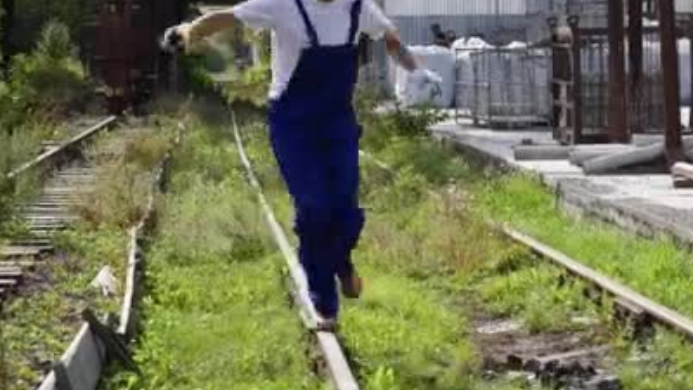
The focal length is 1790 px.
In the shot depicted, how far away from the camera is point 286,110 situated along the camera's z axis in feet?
26.6

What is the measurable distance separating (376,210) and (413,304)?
6046 millimetres

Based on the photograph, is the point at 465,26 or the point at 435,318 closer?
the point at 435,318

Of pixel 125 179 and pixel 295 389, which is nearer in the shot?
pixel 295 389

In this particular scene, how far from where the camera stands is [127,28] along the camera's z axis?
35.9 meters

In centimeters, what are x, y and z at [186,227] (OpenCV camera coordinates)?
(-122, 25, 1365)

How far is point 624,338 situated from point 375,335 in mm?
1288

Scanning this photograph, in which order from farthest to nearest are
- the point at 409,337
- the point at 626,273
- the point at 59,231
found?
the point at 59,231 → the point at 626,273 → the point at 409,337

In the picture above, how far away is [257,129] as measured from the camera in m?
30.2

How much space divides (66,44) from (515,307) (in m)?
34.7

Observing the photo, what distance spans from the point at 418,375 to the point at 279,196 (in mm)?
9681

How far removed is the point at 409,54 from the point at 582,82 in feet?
46.7

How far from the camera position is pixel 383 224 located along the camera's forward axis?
565 inches

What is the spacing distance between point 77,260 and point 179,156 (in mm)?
10373

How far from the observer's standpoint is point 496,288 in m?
11.1

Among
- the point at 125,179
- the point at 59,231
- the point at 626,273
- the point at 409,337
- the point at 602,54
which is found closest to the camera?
the point at 409,337

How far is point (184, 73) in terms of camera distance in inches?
2036

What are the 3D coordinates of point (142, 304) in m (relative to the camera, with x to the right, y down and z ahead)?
(-1.13, 0.61, 9.98)

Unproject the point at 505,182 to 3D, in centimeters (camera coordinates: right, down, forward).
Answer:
(159, -12, 1791)

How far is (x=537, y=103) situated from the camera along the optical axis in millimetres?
28679

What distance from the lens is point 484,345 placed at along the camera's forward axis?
30.6ft

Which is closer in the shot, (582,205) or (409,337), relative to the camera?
(409,337)

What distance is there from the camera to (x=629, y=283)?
10.9 metres
